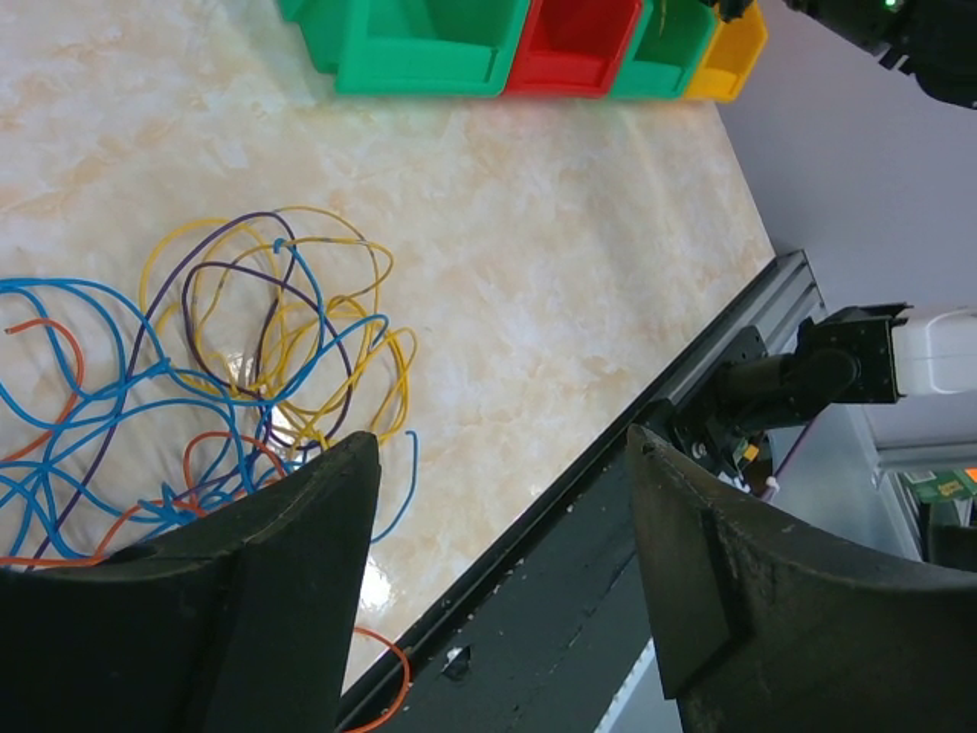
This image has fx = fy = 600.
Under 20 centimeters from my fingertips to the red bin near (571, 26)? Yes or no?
No
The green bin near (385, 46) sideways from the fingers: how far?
From here, 2.3 inches to the left.
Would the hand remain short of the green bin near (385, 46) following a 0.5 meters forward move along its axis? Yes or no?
No
